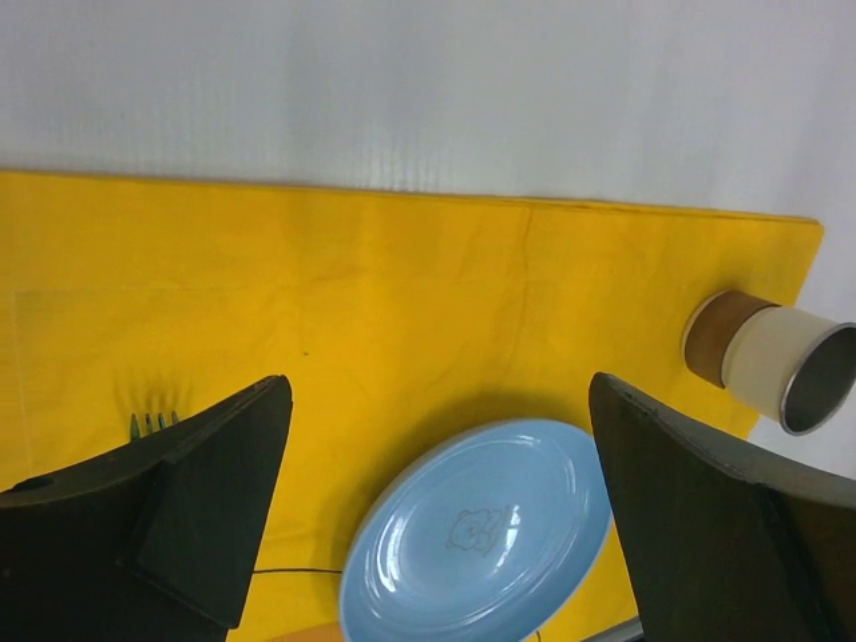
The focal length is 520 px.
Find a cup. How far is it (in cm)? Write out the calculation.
Position in the image: (785, 360)
Edges: (755, 407), (784, 306)
Span in the image = √((784 - 755)² + (407 - 306)²) = 105 px
Real span ≈ 6.7 cm
Distance from the camera = focal length · real span / span in the image = 520 · 6.7 / 105 = 33.2 cm
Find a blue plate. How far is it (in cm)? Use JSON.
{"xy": [486, 534], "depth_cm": 35.5}
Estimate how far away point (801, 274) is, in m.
0.404
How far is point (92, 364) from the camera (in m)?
0.215
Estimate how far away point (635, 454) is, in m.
0.115
